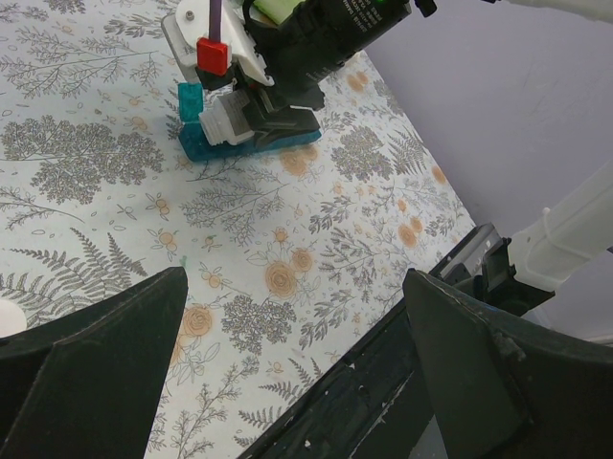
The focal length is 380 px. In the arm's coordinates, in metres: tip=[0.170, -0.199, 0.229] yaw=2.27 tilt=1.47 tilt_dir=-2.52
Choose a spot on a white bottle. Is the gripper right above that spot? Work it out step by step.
White bottle: at (224, 123)
Where the gripper would land: (139, 371)
Error right in the picture ≈ 0.012 m
Error up in the picture ≈ 0.227 m
Picture right, in the arm's axes = (cos(yaw), sin(yaw)) = (cos(2.27), sin(2.27)) = (-0.644, 0.765)
Picture up, in the arm's axes = (-sin(yaw), cos(yaw)) = (-0.765, -0.644)
Move = error right × picture right + error up × picture up = 0.012 × (-0.644, 0.765) + 0.227 × (-0.765, -0.644) = (-0.181, -0.137) m
Target = tip + move = (0.170, -0.199) + (-0.181, -0.137) = (-0.011, -0.336) m
Length of the move = √((-0.181)² + (-0.137)²) = 0.227 m
Lined up (within 0.02 m)? 0.227 ≥ 0.02, so no
